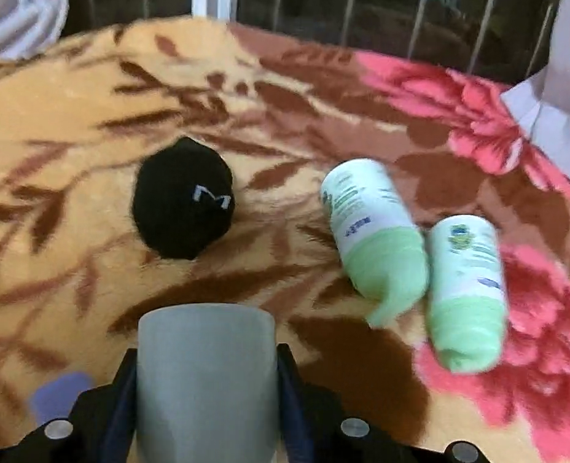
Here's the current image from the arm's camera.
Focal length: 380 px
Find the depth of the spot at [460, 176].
Approximately 32 cm
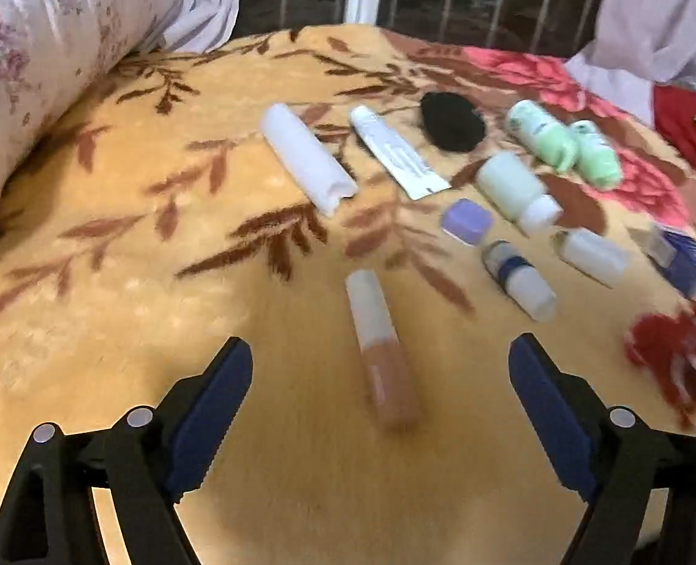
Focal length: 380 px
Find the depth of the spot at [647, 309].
Approximately 20 cm
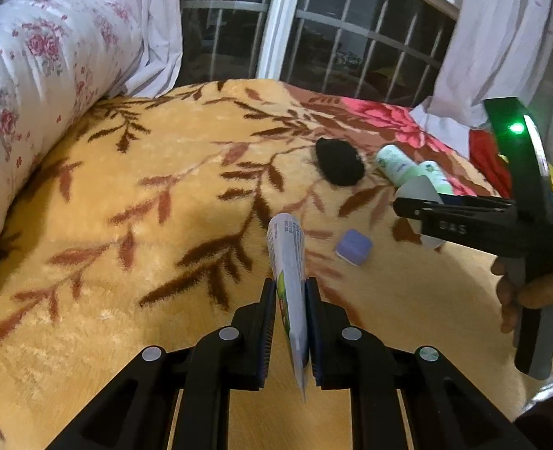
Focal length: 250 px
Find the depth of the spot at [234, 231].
Approximately 23 cm
